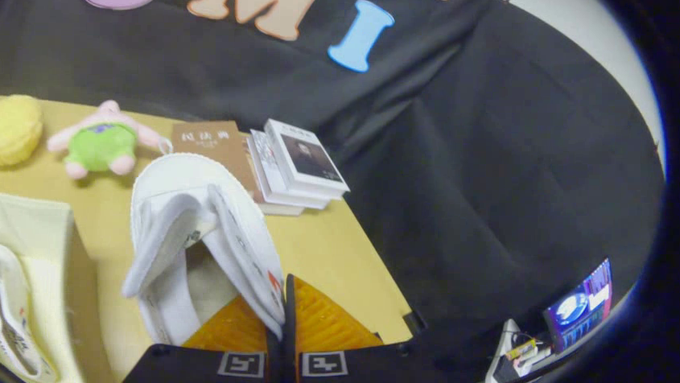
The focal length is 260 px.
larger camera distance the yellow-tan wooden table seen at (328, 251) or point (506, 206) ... point (506, 206)
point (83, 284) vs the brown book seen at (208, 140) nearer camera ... point (83, 284)
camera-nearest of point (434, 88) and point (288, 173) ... point (288, 173)
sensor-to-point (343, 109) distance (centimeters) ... 101
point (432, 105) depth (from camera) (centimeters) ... 110
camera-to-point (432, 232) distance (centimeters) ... 103
